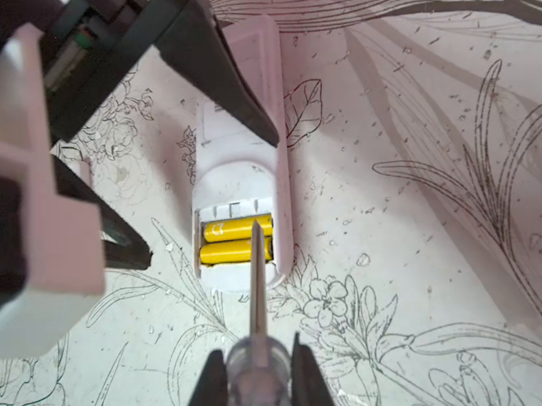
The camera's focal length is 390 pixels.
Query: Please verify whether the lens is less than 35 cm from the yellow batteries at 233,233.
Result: yes
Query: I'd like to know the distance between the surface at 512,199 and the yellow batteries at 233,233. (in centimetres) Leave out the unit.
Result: 12.9
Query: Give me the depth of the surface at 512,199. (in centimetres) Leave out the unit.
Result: 16.9
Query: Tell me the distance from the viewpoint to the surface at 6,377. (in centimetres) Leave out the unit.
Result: 30.5
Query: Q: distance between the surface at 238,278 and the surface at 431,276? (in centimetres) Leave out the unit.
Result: 9.3
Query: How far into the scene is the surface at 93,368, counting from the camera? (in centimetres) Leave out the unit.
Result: 26.5
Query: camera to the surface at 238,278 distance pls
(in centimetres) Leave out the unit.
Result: 21.0
